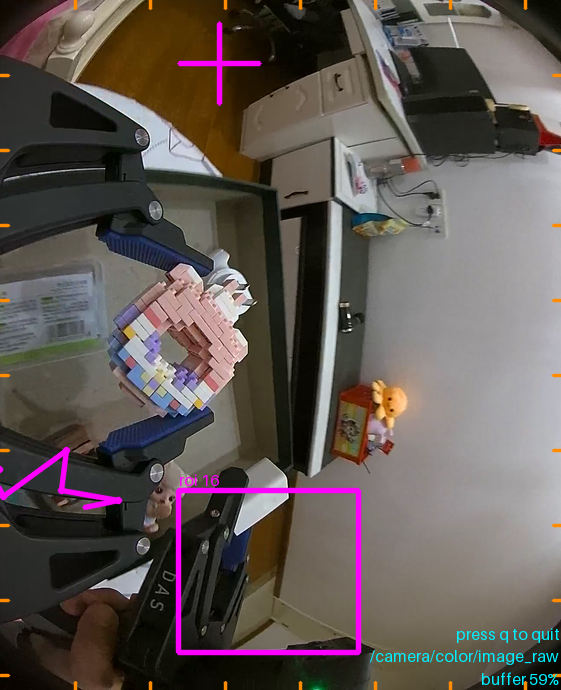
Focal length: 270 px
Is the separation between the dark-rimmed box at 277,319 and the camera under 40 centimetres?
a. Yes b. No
a. Yes

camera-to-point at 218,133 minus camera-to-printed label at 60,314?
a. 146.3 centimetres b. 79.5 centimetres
b. 79.5 centimetres

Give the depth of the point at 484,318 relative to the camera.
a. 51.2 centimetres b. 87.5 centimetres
b. 87.5 centimetres

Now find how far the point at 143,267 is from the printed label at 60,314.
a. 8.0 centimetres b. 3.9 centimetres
a. 8.0 centimetres

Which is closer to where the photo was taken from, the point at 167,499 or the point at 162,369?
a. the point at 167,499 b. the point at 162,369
b. the point at 162,369

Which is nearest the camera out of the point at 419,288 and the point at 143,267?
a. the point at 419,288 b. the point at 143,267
b. the point at 143,267

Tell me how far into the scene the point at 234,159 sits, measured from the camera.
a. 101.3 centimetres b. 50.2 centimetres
a. 101.3 centimetres

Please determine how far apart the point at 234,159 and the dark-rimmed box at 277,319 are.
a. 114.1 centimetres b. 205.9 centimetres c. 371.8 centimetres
a. 114.1 centimetres

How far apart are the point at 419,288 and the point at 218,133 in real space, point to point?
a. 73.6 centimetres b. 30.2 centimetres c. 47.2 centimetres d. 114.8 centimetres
d. 114.8 centimetres

